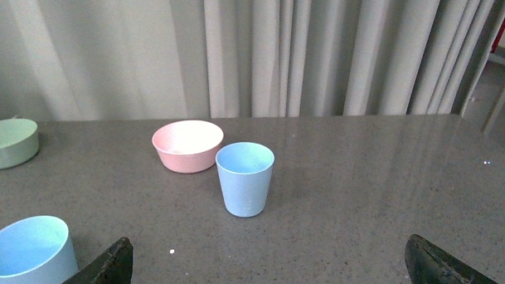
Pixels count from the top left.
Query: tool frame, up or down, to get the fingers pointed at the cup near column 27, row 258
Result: Down.
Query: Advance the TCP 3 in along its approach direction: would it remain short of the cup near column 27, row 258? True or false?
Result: True.
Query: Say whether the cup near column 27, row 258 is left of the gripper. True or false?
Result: True.
